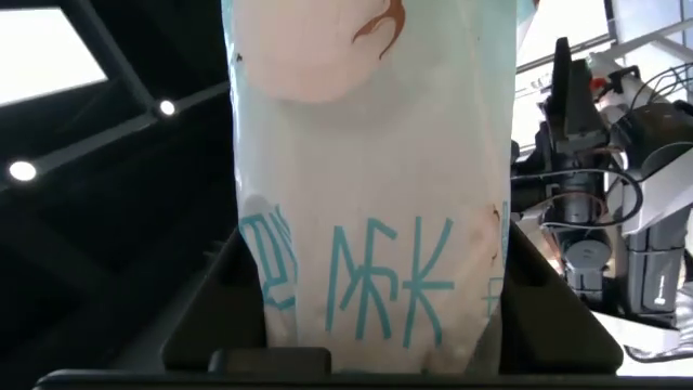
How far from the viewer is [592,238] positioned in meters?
0.442

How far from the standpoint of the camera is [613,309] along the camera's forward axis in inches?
19.26
